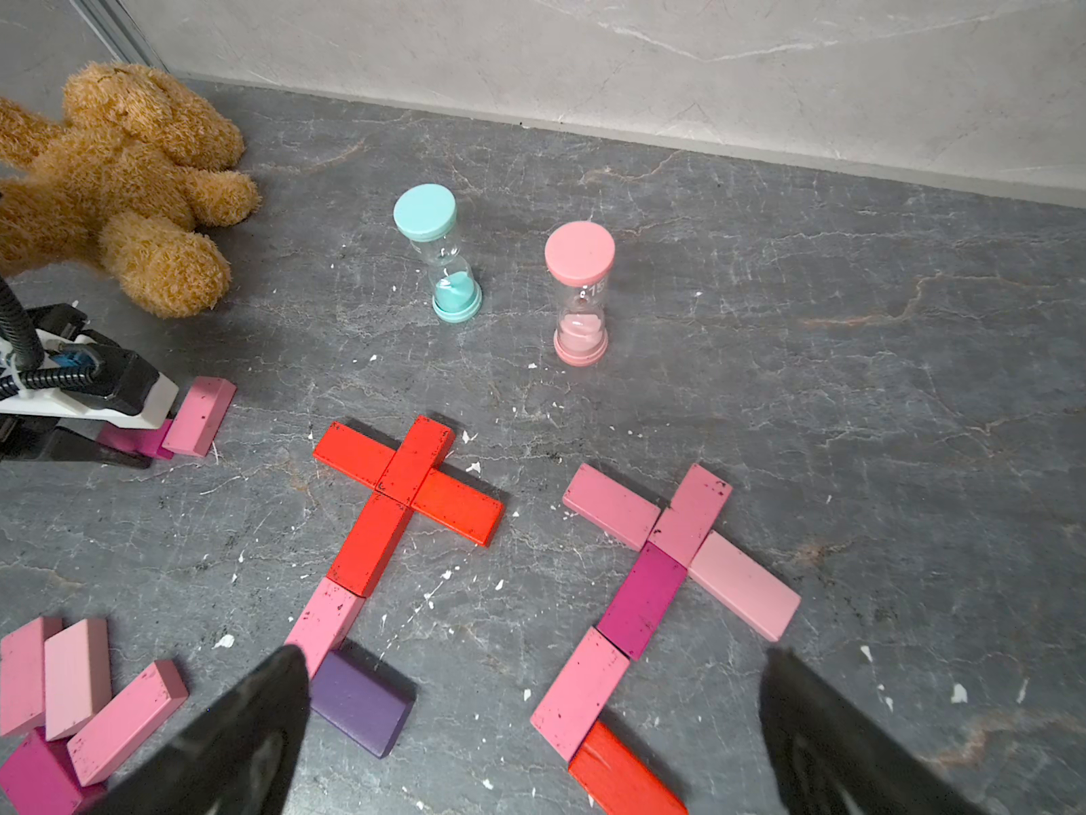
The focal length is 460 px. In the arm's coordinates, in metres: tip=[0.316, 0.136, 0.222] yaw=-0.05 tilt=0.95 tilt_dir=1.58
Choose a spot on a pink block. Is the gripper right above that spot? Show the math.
Pink block: at (140, 708)
Going straight down, the gripper lands at: (571, 666)
Offset right in the image: about -0.268 m
Offset up in the image: about -0.024 m
Image right, in the arm's axes = (cos(yaw), sin(yaw)) = (cos(-0.05), sin(-0.05)) = (0.999, -0.050)
Image up, in the arm's axes = (-sin(yaw), cos(yaw)) = (0.050, 0.999)
Move = offset right * image right + offset up * image up = -0.268 * (0.999, -0.050) + (-0.024) * (0.050, 0.999) = (-0.269, -0.011) m
Goal = tip + move = (0.316, 0.136) + (-0.269, -0.011) = (0.047, 0.125) m
Length of the move = sqrt((-0.269)^2 + (-0.011)^2) = 0.269 m
Lined up (within 0.02 m)? 0.269 >= 0.02, so no
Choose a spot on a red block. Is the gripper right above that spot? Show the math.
Red block: at (362, 558)
Going straight down, the gripper lands at: (571, 666)
Offset right in the image: about -0.137 m
Offset up in the image: about 0.058 m
Image right, in the arm's axes = (cos(yaw), sin(yaw)) = (cos(-0.05), sin(-0.05)) = (0.999, -0.050)
Image up, in the arm's axes = (-sin(yaw), cos(yaw)) = (0.050, 0.999)
Move = offset right * image right + offset up * image up = -0.137 * (0.999, -0.050) + 0.058 * (0.050, 0.999) = (-0.134, 0.065) m
Goal = tip + move = (0.316, 0.136) + (-0.134, 0.065) = (0.182, 0.201) m
Length of the move = sqrt((-0.134)^2 + 0.065^2) = 0.149 m
Lined up (within 0.02 m)? 0.149 >= 0.02, so no
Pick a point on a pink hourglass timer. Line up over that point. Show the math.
Pink hourglass timer: at (579, 244)
Going straight down, the gripper lands at: (571, 666)
Offset right in the image: about 0.013 m
Offset up in the image: about 0.219 m
Image right, in the arm's axes = (cos(yaw), sin(yaw)) = (cos(-0.05), sin(-0.05)) = (0.999, -0.050)
Image up, in the arm's axes = (-sin(yaw), cos(yaw)) = (0.050, 0.999)
Move = offset right * image right + offset up * image up = 0.013 * (0.999, -0.050) + 0.219 * (0.050, 0.999) = (0.024, 0.218) m
Goal = tip + move = (0.316, 0.136) + (0.024, 0.218) = (0.340, 0.354) m
Length of the move = sqrt(0.024^2 + 0.218^2) = 0.219 m
Lined up to begin with (within 0.02 m)? 0.219 >= 0.02, so no
